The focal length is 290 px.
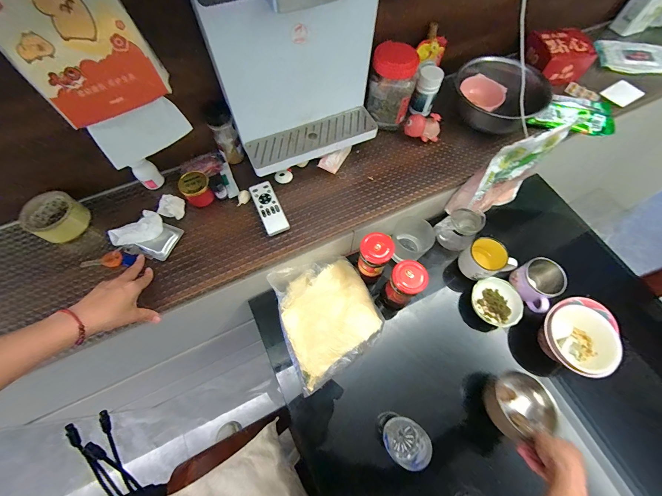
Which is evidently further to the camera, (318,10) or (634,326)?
(634,326)

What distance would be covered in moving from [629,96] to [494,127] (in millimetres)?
415

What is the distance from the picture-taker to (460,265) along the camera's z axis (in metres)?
0.683

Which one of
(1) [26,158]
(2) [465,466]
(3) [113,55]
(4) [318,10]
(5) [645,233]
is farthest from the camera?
(5) [645,233]

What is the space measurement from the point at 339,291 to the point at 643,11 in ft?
3.793

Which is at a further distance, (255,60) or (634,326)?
(634,326)

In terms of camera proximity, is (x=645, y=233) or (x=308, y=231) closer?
(x=308, y=231)

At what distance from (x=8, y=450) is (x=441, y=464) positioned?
1.566 metres

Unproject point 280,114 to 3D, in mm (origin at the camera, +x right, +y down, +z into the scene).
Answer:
(-101, -268, 575)

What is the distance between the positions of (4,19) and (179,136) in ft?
0.652

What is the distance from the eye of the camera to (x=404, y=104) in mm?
623

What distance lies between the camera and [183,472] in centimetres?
37.4

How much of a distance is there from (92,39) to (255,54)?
213mm

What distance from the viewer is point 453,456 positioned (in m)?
0.650

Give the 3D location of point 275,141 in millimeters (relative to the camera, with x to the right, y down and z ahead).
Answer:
(-114, -219, 587)

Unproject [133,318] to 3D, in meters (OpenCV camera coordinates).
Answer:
(-0.306, 0.109, 0.446)

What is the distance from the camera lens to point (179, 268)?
534 millimetres

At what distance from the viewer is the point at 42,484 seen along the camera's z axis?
3.766 feet

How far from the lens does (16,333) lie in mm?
341

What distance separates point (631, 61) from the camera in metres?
0.779

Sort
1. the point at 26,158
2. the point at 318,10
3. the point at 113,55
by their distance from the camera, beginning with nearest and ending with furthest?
the point at 113,55 → the point at 318,10 → the point at 26,158

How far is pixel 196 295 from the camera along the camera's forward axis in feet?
1.694

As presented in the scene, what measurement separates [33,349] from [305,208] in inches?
17.46
